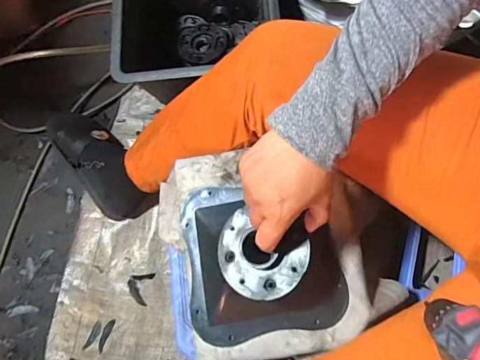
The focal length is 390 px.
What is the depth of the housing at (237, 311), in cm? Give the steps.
Edge pixels: (190, 288), (347, 288)
Actual span ≈ 17.6 cm
Apparent span = 347 - 190 = 157 px
Distance = focal length × actual span / apparent span = 390 × 17.6 / 157 = 43.7 cm
